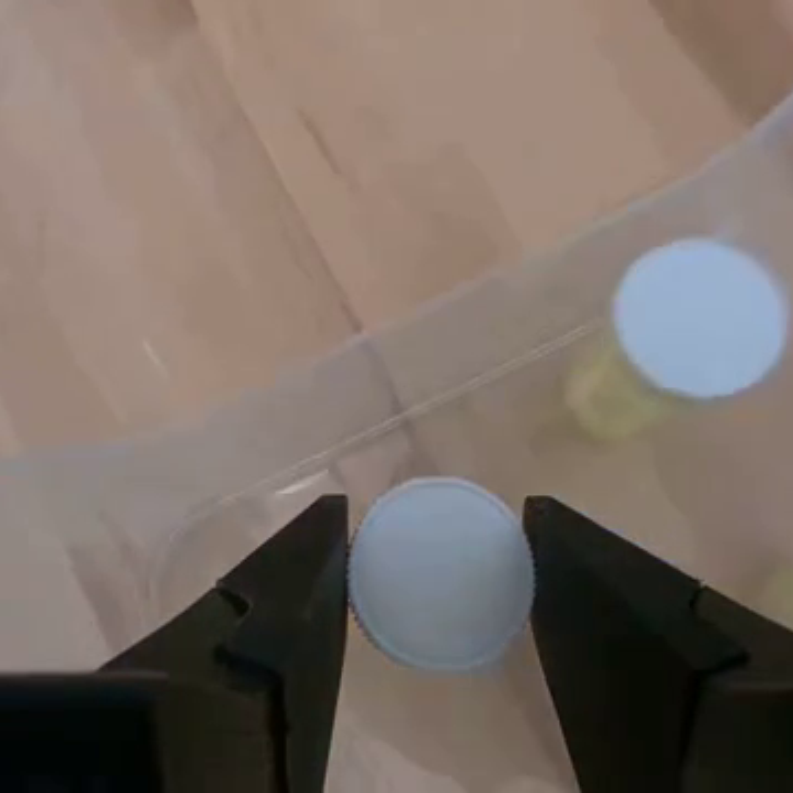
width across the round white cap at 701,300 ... 1.0 inches.
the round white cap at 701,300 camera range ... 4.3 inches.
